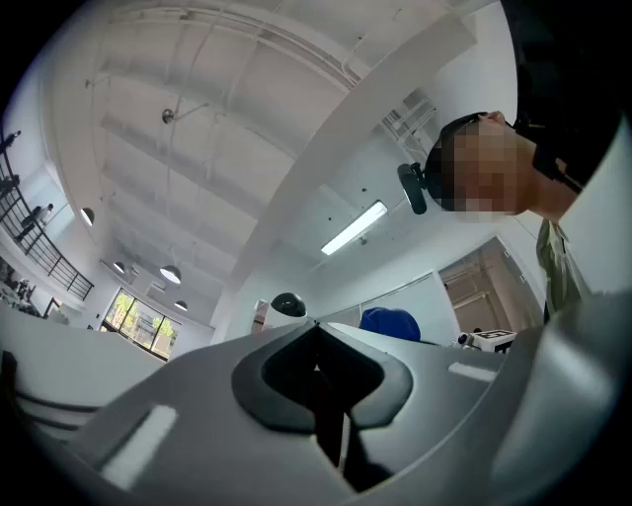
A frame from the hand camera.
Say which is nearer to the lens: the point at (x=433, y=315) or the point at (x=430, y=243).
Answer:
point at (x=433, y=315)
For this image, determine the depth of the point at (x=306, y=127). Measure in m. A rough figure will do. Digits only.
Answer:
1.8
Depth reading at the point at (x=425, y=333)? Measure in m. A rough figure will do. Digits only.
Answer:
1.6
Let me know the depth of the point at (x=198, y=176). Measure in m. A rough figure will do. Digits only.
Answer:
2.3
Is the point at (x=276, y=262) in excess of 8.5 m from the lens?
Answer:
No.
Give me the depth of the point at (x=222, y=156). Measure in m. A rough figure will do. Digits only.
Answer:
2.1
